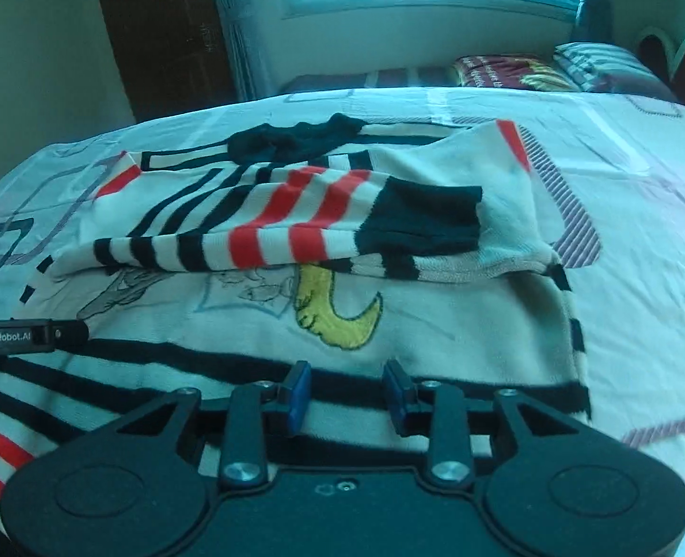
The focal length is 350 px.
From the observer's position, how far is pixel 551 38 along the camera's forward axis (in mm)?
1311

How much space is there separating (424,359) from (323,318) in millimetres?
58

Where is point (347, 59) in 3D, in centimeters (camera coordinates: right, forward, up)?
(2.0, 164.5, 118.4)

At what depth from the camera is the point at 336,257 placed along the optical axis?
21.1 cm

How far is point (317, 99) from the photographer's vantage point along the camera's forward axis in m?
0.472

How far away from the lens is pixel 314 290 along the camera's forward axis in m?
0.205

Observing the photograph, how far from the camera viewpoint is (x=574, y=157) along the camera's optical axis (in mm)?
289

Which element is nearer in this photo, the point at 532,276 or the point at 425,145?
the point at 532,276

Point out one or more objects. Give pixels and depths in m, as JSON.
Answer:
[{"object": "small white sweater", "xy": [404, 325], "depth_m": 0.178}, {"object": "black cuff", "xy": [423, 221], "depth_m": 0.227}, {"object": "dark door", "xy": [162, 40], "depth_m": 1.598}, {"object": "red patterned cushion", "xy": [509, 73], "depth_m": 1.079}]

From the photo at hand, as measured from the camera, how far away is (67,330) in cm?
18.5

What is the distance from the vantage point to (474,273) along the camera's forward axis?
0.628 feet

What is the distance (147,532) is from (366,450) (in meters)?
0.113

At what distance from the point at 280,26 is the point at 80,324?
1943 mm

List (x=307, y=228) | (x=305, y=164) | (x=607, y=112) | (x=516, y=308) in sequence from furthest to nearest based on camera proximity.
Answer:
(x=607, y=112), (x=305, y=164), (x=307, y=228), (x=516, y=308)

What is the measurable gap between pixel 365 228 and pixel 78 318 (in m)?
0.227

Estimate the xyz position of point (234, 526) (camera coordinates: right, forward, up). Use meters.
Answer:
(-0.017, 0.043, -0.038)

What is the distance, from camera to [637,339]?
14.8 centimetres

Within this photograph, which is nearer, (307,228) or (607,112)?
(307,228)
